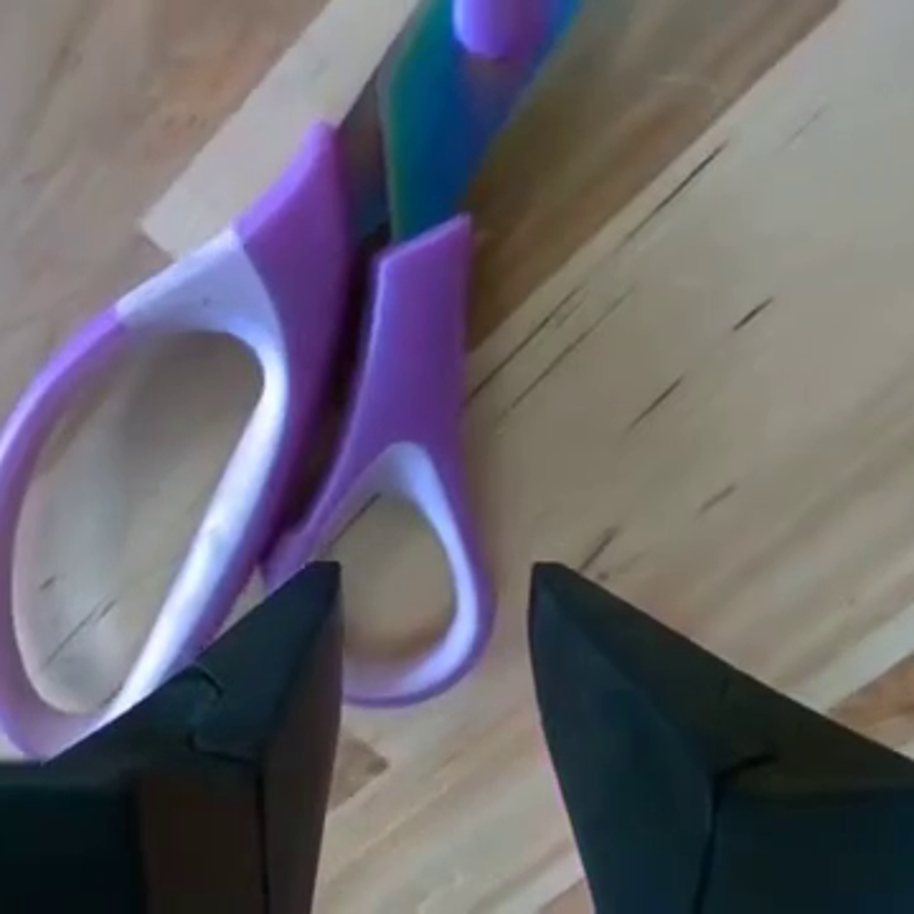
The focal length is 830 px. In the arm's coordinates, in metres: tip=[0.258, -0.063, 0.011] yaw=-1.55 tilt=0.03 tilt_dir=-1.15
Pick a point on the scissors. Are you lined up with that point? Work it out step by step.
Scissors: at (356, 206)
Going straight down, the gripper lands at: (443, 590)
Gap right in the picture ~ -0.012 m
Gap up in the picture ~ 0.050 m
Picture right, in the arm's axes = (cos(yaw), sin(yaw)) = (cos(-1.55), sin(-1.55)) = (0.021, -1.000)
Picture up, in the arm's axes = (-sin(yaw), cos(yaw)) = (1.000, 0.021)
Move = gap right * picture right + gap up * picture up = -0.012 * (0.021, -1.000) + 0.050 * (1.000, 0.021) = (0.050, 0.013) m
New position = tip + move = (0.258, -0.063) + (0.050, 0.013) = (0.308, -0.050) m
Distance to move = sqrt(0.050**2 + 0.013**2) = 0.052 m
Lined up (within 0.02 m)? 0.052 >= 0.02, so no
